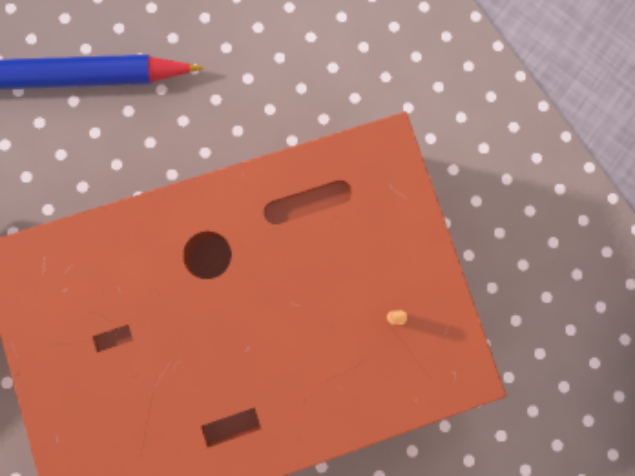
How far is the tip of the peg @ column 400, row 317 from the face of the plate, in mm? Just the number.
14

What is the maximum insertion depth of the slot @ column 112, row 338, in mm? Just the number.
5

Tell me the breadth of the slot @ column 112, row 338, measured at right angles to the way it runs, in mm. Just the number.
5

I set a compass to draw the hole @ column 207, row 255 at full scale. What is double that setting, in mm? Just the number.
15

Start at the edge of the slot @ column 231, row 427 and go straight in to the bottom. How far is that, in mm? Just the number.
9

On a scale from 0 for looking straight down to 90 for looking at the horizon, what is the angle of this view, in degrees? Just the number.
6

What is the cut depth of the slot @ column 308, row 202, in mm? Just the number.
5

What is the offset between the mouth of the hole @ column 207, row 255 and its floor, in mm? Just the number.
21

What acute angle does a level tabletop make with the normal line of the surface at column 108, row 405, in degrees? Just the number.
90

